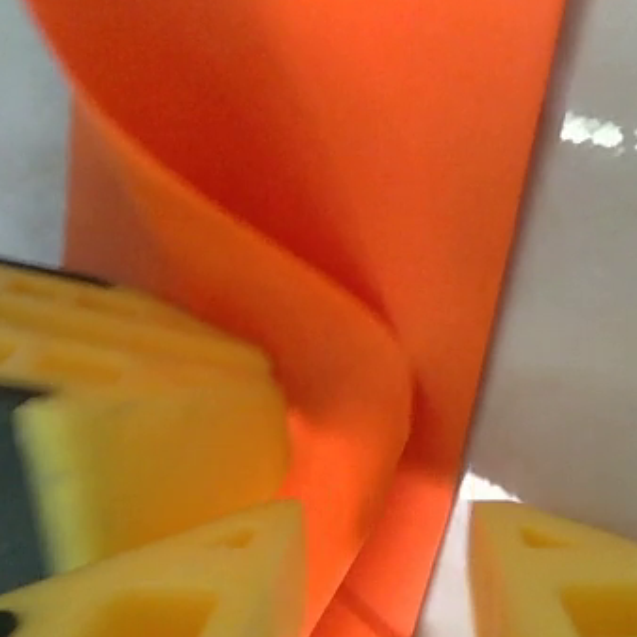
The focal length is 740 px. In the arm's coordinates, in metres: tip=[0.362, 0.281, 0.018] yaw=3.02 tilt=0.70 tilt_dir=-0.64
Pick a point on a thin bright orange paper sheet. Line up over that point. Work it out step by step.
Thin bright orange paper sheet: pixel (311, 95)
Going straight down, the gripper lands at: (436, 503)
Error right in the image ≈ -0.019 m
Error up in the image ≈ 0.056 m
Image right, in the arm's axes = (cos(yaw), sin(yaw)) = (cos(3.02), sin(3.02)) = (-0.993, 0.121)
Image up, in the arm's axes = (-sin(yaw), cos(yaw)) = (-0.121, -0.993)
Move = error right · image right + error up · image up = -0.019 · (-0.993, 0.121) + 0.056 · (-0.121, -0.993) = (0.012, -0.058) m
New position = tip + move = (0.362, 0.281) + (0.012, -0.058) = (0.374, 0.223) m
Length of the move = √(0.012² + (-0.058)²) = 0.059 m
Lined up to begin with (within 0.02 m)? 0.059 ≥ 0.02, so no
